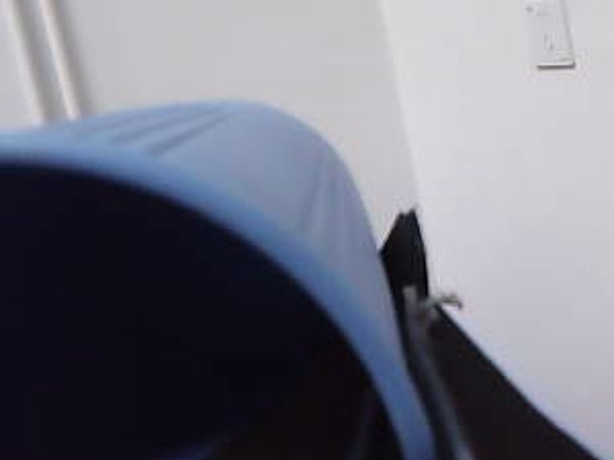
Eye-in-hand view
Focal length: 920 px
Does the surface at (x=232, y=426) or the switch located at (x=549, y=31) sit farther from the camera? the switch located at (x=549, y=31)
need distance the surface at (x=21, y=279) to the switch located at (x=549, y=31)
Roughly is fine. 1000 mm
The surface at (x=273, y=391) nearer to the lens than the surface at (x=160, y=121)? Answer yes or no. no
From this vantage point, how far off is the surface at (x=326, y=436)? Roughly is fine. 93 mm
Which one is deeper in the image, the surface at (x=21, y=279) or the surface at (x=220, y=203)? the surface at (x=21, y=279)
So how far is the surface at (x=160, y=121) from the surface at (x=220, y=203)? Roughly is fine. 69 mm
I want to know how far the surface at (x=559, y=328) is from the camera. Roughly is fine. 1232 mm
